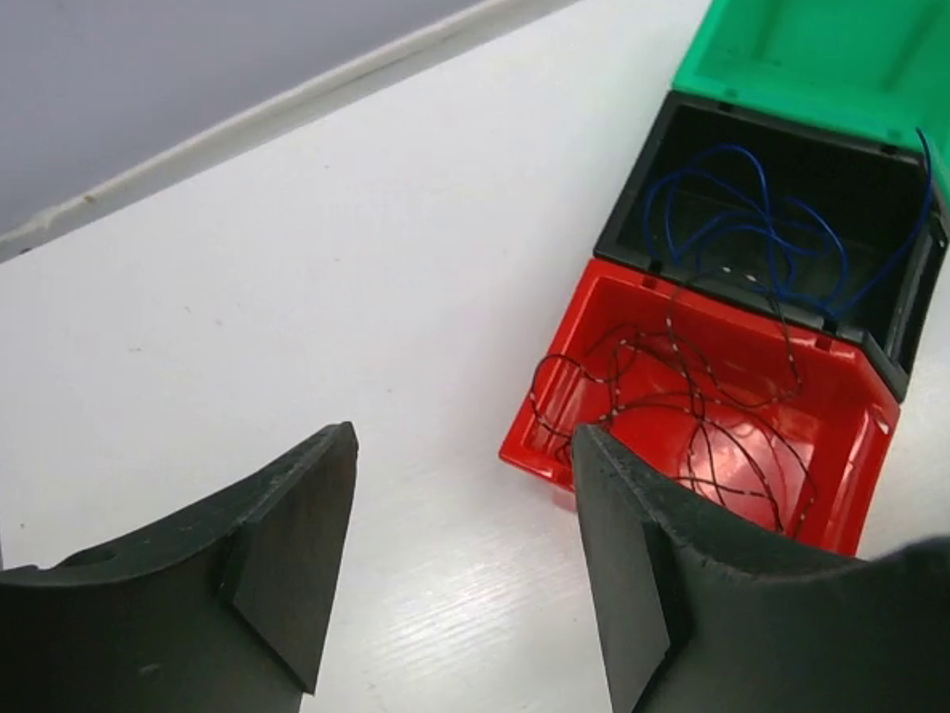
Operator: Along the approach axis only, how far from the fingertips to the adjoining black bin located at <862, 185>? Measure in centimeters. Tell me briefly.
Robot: About 22 cm along the axis.
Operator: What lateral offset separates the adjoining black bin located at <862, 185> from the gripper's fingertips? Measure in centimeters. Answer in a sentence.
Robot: I'd say 22 cm right.
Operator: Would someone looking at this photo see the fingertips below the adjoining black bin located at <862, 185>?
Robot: Yes.
